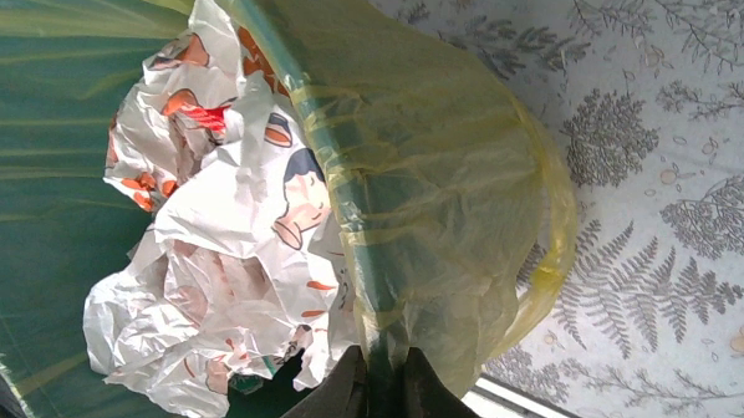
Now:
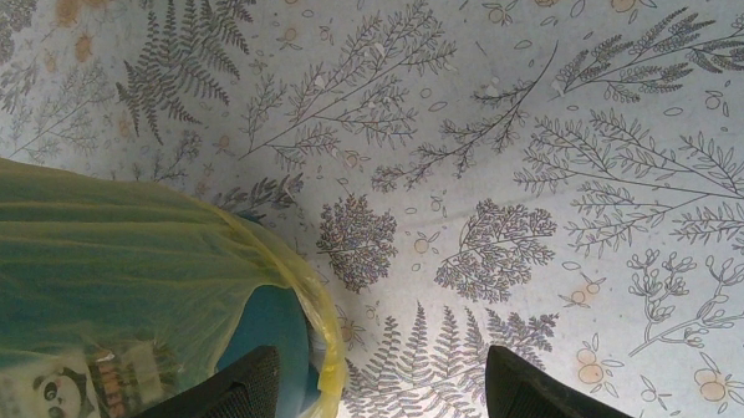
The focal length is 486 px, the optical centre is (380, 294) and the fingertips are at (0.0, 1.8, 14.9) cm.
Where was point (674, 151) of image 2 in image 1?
out of view
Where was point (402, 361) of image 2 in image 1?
[585, 260]
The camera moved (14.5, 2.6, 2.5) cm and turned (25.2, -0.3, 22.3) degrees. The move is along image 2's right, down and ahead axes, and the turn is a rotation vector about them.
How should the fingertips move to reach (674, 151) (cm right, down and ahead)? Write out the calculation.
Match in image 1: out of view, so can't triangulate
Estimated depth ≈ 23.9 cm
Right of the camera ≈ 14.7 cm
Down from the camera ≈ -7.2 cm
From the fingertips = (right, down, depth) - fingertips = (14.7, -7.2, 23.9) - (0.0, 1.8, 14.9) = (14.7, -9.0, 9.0) cm
Is that point where the fingertips would close? no
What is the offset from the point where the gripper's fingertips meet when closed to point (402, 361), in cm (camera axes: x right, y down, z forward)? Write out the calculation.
Match in image 1: (585, 260)
Lens distortion: small
With the camera's turn undone = (585, 260) rotated by (-25.2, 0.3, -22.3) degrees = (608, 395)
Shift in x = 608 - 402 = 206 px
Pixels from centre = 608 - 380 = 228 px
Depth = (focal length · move right - pixels from centre · move ahead) / shift = (486 · 14.5 - 228 · 2.5) / 206 = (7047 - 570) / 206 = 6477 / 206 = 31.4 cm
Right of the camera = (x - centre x) · depth / focal length = (402 - 380) · 31.4 / 486 = 1.4 cm
Down from the camera = (y - centre y) · depth / focal length = (361 - 294) · 31.4 / 486 = 4.3 cm
From the fingertips = (right, down, depth) - fingertips = (1.4, 4.3, 31.4) - (0.0, 1.8, 14.9) = (1.4, 2.5, 16.5) cm
Is that point where the fingertips would close? no
